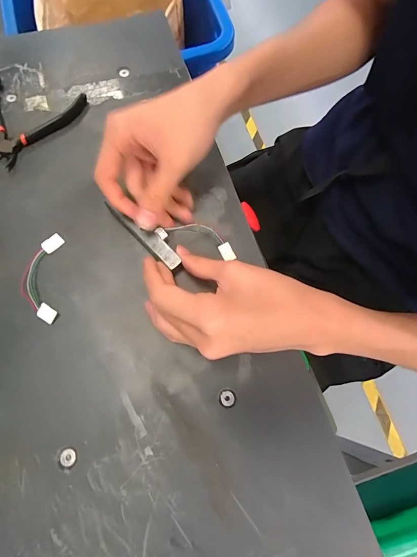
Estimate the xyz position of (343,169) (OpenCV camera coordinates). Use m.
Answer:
(0.174, -0.141, 0.411)

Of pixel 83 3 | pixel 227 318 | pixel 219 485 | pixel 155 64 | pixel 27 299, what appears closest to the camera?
pixel 227 318

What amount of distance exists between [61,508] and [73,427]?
0.054 metres

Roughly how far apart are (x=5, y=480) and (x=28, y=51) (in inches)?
17.90

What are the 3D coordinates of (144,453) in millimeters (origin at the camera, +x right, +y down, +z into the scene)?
(-49, 135, 249)

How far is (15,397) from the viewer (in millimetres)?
256

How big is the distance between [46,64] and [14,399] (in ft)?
1.223

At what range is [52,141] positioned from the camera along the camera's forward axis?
0.341 meters

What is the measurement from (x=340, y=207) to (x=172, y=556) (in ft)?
1.363

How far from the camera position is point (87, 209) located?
0.311 metres

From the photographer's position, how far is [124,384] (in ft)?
0.858

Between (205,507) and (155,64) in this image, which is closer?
(205,507)

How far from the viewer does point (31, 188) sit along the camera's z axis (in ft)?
1.037

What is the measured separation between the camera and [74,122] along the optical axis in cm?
35.0

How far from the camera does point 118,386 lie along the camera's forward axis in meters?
0.261

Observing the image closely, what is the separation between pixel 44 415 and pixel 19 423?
19 millimetres

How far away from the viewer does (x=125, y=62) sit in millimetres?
382

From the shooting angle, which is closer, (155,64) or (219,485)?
(219,485)

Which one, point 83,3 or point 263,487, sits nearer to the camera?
point 263,487

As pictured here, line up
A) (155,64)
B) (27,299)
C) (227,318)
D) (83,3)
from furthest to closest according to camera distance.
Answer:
(83,3)
(155,64)
(27,299)
(227,318)

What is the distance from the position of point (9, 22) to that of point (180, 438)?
1030mm

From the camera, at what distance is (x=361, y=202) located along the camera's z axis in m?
0.419

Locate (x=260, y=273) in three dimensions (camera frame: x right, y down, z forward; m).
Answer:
(0.039, -0.004, 0.245)
